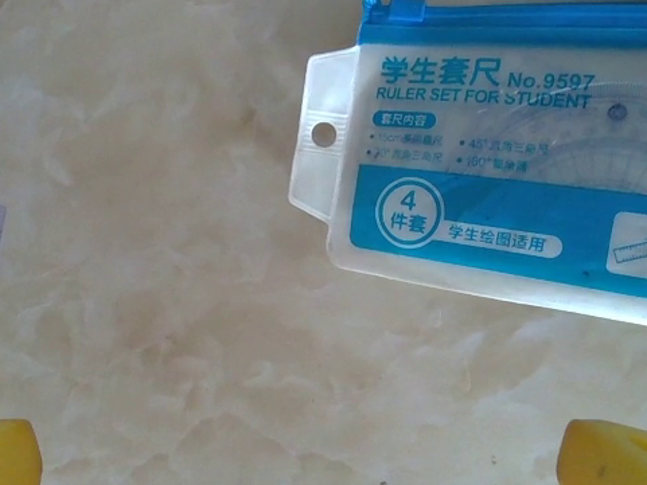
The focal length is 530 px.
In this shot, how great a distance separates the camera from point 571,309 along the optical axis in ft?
0.49

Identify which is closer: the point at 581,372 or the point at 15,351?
the point at 581,372

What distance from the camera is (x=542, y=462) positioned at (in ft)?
0.49

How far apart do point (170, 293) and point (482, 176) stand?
0.12m

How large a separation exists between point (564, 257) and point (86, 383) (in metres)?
0.18

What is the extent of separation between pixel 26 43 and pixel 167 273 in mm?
125

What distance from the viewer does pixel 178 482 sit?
18.9 centimetres

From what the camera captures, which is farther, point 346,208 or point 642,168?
point 346,208

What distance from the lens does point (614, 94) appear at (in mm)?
144

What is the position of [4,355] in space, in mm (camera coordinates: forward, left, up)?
(220, 138, -49)

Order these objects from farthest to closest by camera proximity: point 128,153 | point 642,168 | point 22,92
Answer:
point 22,92, point 128,153, point 642,168

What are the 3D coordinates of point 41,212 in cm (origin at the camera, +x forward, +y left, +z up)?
(21.6, 11.9, 1.2)

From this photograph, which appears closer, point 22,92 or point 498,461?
point 498,461

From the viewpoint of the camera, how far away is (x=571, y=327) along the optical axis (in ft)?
0.49

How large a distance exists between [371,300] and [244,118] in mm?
78

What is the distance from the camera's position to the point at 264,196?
0.18 meters

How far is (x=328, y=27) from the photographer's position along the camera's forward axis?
6.96 inches

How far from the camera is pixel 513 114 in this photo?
152 millimetres

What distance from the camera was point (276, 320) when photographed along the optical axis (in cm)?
17.9

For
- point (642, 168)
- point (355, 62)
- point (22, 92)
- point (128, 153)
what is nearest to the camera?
point (642, 168)

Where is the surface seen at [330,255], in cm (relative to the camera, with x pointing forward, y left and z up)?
(17.3, -0.2, -0.4)

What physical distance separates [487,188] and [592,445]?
3.23 inches

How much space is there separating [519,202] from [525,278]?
0.071 feet
